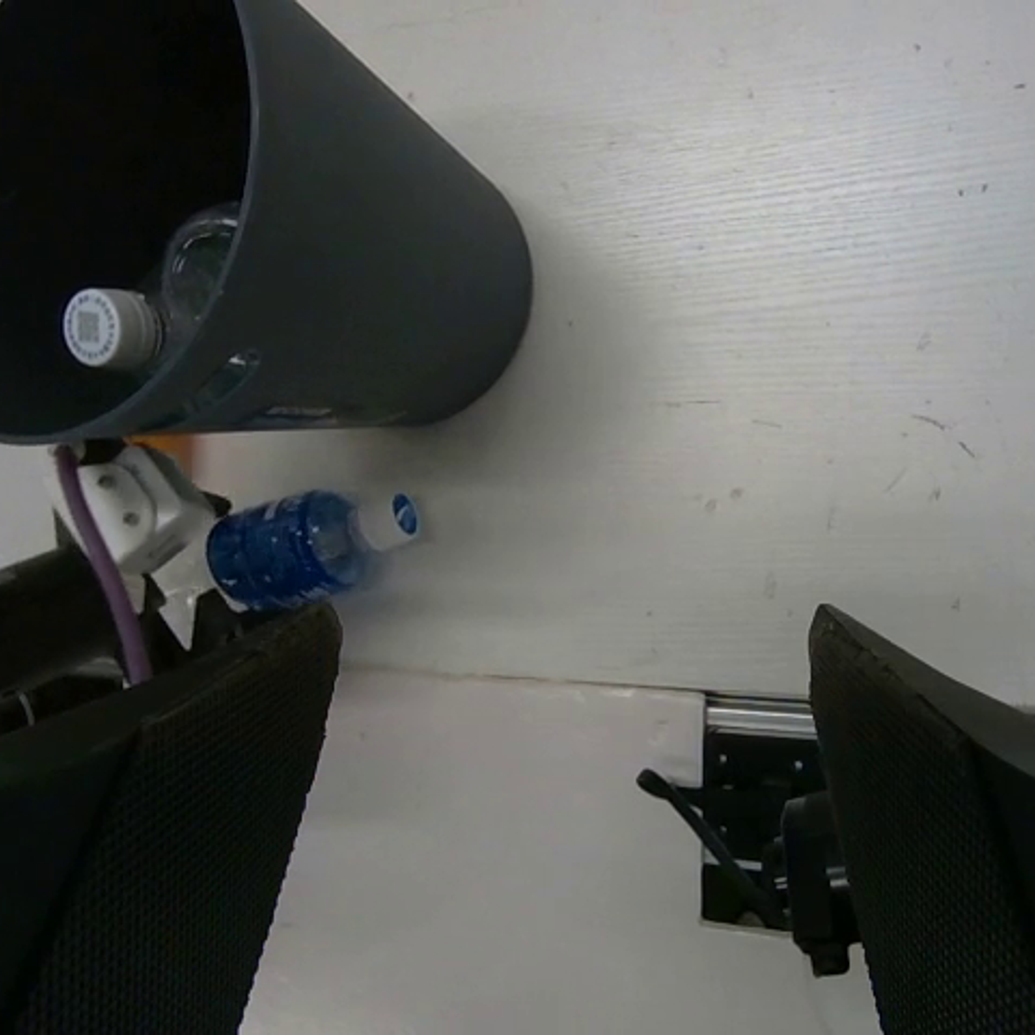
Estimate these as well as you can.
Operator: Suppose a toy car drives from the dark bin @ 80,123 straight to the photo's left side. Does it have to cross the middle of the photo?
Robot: No.
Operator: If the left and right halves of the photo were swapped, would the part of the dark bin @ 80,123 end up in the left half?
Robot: No.
